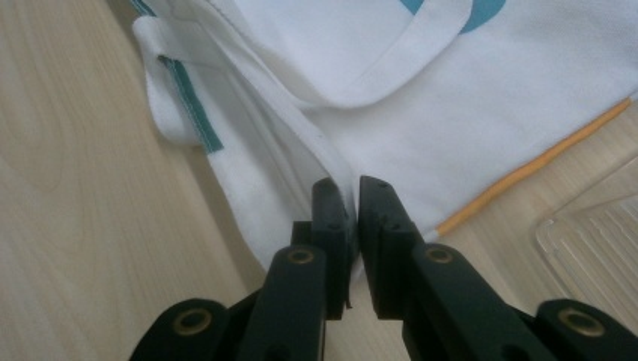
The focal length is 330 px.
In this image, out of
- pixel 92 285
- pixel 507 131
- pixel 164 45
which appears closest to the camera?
pixel 92 285

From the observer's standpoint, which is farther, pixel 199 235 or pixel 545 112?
pixel 545 112

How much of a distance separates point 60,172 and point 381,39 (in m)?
0.17

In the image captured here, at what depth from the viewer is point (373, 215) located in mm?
85

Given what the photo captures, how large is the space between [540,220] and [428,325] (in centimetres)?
12.6

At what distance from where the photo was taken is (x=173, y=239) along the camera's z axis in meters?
0.14

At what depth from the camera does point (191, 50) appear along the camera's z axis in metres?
0.15

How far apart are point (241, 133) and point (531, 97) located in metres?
0.16

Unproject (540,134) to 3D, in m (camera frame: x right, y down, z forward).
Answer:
(0.117, -0.025, 0.170)

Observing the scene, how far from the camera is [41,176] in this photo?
138mm

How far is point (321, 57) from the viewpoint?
6.62 inches

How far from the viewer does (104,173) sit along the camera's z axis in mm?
142

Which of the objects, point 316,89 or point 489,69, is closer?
point 316,89

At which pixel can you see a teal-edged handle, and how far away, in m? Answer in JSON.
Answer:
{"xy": [181, 91], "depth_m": 0.142}

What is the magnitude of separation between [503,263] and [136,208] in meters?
0.16

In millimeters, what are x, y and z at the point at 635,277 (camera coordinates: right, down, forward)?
(148, 45, 151)

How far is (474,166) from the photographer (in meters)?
0.16

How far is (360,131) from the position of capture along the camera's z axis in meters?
0.16
